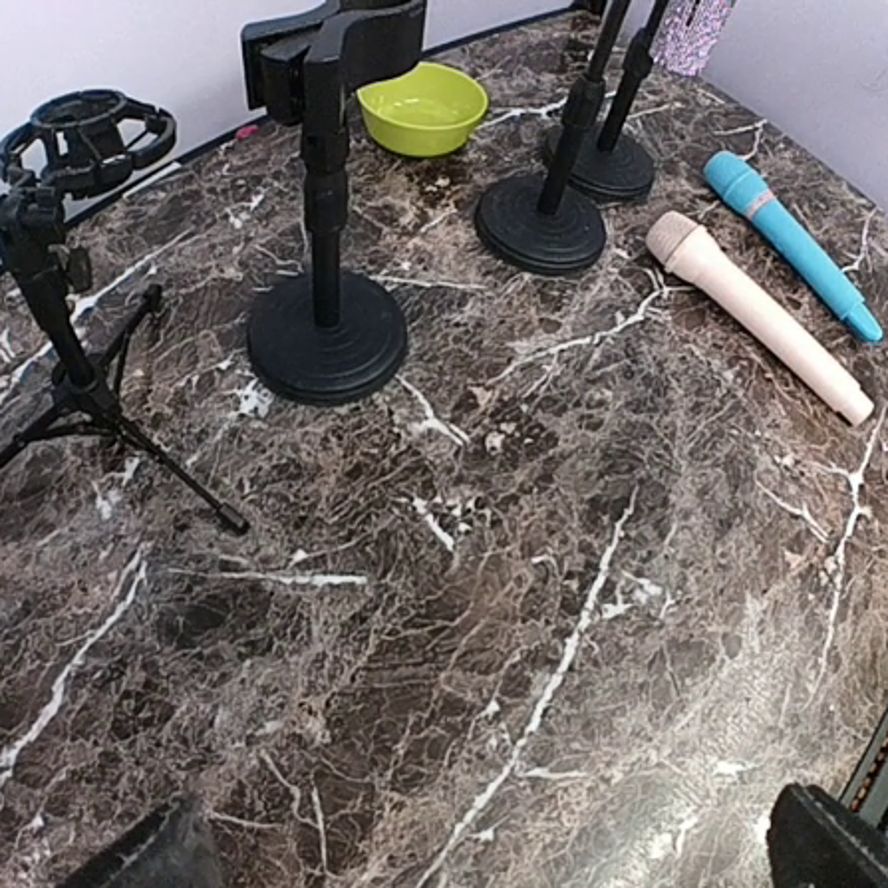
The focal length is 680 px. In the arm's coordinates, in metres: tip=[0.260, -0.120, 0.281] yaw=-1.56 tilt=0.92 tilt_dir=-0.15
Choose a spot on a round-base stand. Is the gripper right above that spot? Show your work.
Round-base stand: at (308, 362)
Where the gripper would land: (395, 819)
Offset right in the image ~ -0.066 m
Offset up in the image ~ 0.269 m
Image right, in the arm's axes = (cos(yaw), sin(yaw)) = (cos(-1.56), sin(-1.56)) = (0.011, -1.000)
Image up, in the arm's axes = (-sin(yaw), cos(yaw)) = (1.000, 0.011)
Move = offset right * image right + offset up * image up = -0.066 * (0.011, -1.000) + 0.269 * (1.000, 0.011) = (0.268, 0.069) m
Target = tip + move = (0.260, -0.120) + (0.268, 0.069) = (0.528, -0.051) m
Distance to move = sqrt(0.268**2 + 0.069**2) = 0.277 m
Lined up (within 0.02 m)? 0.277 >= 0.02, so no
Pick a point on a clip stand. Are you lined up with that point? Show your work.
Clip stand: at (326, 328)
Where the gripper would land: (395, 819)
Offset right in the image ~ -0.058 m
Offset up in the image ~ 0.295 m
Image right, in the arm's axes = (cos(yaw), sin(yaw)) = (cos(-1.56), sin(-1.56)) = (0.011, -1.000)
Image up, in the arm's axes = (-sin(yaw), cos(yaw)) = (1.000, 0.011)
Move = offset right * image right + offset up * image up = -0.058 * (0.011, -1.000) + 0.295 * (1.000, 0.011) = (0.294, 0.061) m
Target = tip + move = (0.260, -0.120) + (0.294, 0.061) = (0.554, -0.059) m
Distance to move = sqrt(0.294**2 + 0.061**2) = 0.300 m
Lined up (within 0.02 m)? 0.300 >= 0.02, so no
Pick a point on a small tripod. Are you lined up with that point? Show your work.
Small tripod: at (74, 128)
Where the gripper would land: (395, 819)
Offset right in the image ~ -0.182 m
Offset up in the image ~ 0.274 m
Image right, in the arm's axes = (cos(yaw), sin(yaw)) = (cos(-1.56), sin(-1.56)) = (0.011, -1.000)
Image up, in the arm's axes = (-sin(yaw), cos(yaw)) = (1.000, 0.011)
Move = offset right * image right + offset up * image up = -0.182 * (0.011, -1.000) + 0.274 * (1.000, 0.011) = (0.272, 0.185) m
Target = tip + move = (0.260, -0.120) + (0.272, 0.185) = (0.532, 0.065) m
Distance to move = sqrt(0.272**2 + 0.185**2) = 0.329 m
Lined up (within 0.02 m)? 0.329 >= 0.02, so no
